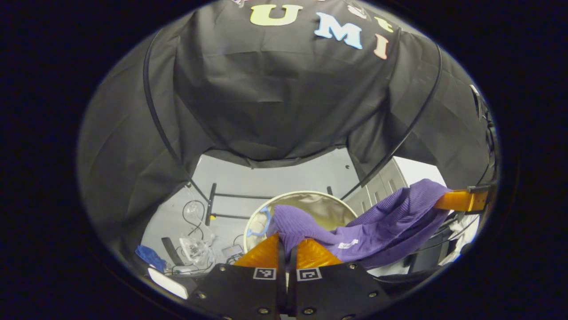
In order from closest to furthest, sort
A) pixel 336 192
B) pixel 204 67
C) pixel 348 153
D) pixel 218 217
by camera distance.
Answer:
pixel 204 67 → pixel 218 217 → pixel 336 192 → pixel 348 153

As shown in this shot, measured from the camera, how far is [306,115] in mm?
728

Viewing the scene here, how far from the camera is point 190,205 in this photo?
688mm

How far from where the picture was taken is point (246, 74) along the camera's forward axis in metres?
0.538

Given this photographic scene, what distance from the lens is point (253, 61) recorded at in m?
0.491

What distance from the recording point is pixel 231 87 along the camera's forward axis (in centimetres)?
57.7

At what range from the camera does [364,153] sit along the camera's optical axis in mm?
1014

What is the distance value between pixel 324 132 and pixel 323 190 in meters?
0.422

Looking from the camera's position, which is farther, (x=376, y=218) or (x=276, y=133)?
(x=276, y=133)

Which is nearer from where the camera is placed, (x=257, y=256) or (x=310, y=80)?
(x=257, y=256)

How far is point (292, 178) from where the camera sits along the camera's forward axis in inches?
35.56

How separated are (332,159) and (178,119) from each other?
43.82 inches

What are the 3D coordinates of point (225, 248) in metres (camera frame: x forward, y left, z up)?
(0.541, 0.290, -0.486)

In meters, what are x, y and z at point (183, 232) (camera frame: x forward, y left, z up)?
(0.560, 0.575, -0.454)

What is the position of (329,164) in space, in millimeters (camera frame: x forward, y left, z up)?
(1013, -343, -17)

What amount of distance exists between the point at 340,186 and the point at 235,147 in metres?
0.749

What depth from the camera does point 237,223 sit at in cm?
65.1

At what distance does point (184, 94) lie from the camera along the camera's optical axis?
546 millimetres

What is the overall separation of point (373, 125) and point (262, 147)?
827mm

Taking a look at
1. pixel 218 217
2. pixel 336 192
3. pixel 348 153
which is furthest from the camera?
pixel 348 153

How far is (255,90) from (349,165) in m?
0.891

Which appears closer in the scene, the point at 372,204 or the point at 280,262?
the point at 280,262

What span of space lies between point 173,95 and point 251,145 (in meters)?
0.608
